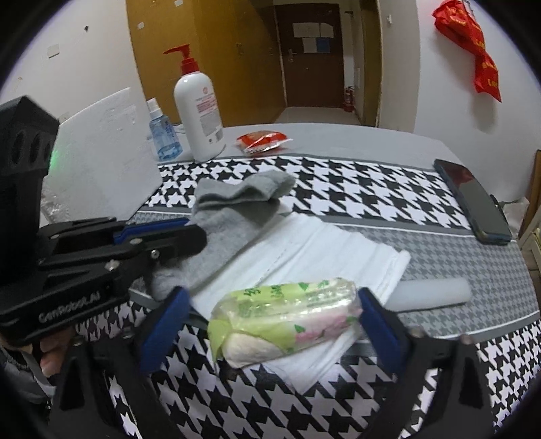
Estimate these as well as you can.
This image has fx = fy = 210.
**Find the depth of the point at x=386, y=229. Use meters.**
0.171 m

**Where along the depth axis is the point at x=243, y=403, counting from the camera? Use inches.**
3.6 in

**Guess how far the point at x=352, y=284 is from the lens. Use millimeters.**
110 mm

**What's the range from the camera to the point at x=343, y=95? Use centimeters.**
285.0 cm

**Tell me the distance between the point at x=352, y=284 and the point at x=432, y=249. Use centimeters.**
10.8 cm

